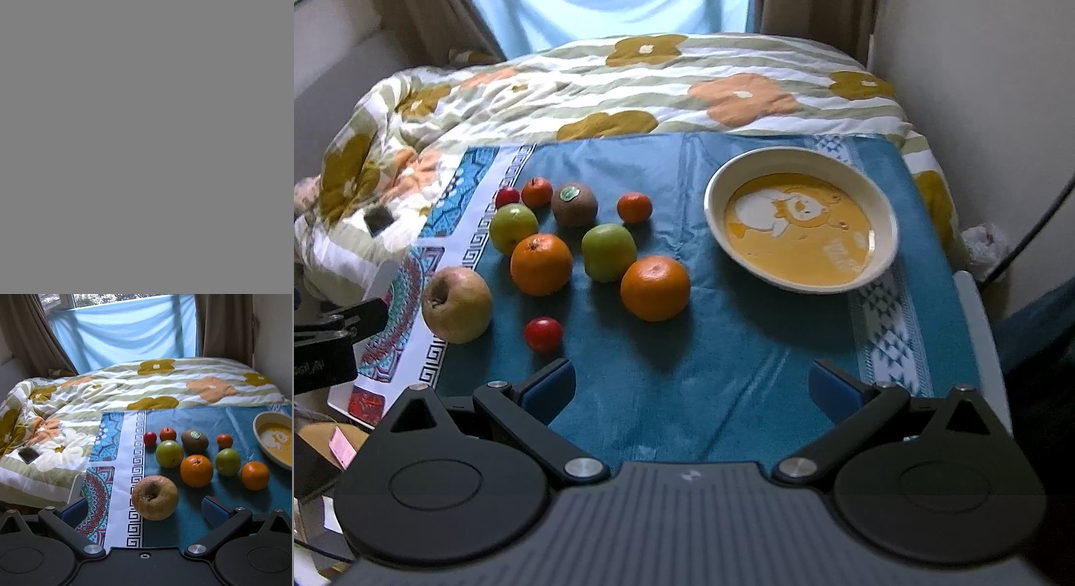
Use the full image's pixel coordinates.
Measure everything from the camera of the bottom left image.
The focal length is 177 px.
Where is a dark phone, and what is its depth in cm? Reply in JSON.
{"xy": [28, 455], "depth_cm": 74.4}
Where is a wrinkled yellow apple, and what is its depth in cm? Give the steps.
Location: (155, 498)
Edge pixels: (131, 498), (178, 498)
Size in pixels = 178 - 131 = 47 px
Real size ≈ 7.2 cm
Distance from the camera = focal length × real size / size in pixels = 177 × 7.2 / 47 = 27.1 cm
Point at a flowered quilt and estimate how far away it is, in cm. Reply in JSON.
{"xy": [101, 393], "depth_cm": 101.5}
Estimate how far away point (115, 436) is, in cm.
44.7
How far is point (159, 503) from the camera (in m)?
0.252
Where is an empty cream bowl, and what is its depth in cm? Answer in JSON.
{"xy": [287, 427], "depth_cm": 38.0}
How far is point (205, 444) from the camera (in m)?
0.356
